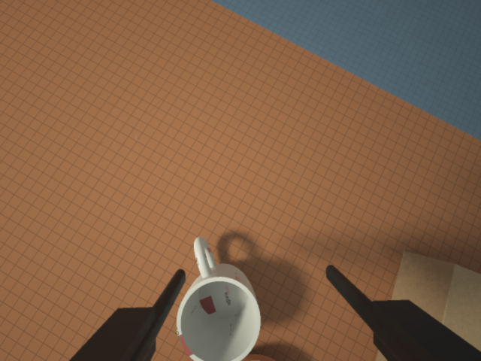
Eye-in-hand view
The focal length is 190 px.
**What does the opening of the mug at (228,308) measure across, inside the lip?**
65 mm

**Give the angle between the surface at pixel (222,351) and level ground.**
89 degrees

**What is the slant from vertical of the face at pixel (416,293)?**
0 degrees

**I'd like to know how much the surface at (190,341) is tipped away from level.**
89 degrees

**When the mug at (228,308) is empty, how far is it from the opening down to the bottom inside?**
57 mm

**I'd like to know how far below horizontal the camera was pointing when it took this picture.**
82 degrees

